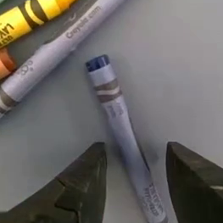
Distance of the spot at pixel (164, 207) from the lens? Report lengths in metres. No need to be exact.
0.11 metres

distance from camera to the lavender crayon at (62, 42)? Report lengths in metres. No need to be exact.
0.09 metres

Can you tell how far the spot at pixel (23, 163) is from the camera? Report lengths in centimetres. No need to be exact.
10 centimetres

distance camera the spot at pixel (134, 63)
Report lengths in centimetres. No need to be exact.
10 centimetres

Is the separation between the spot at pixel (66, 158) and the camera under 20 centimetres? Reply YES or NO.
YES

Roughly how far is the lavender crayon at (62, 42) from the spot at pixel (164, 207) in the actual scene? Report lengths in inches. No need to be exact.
3 inches

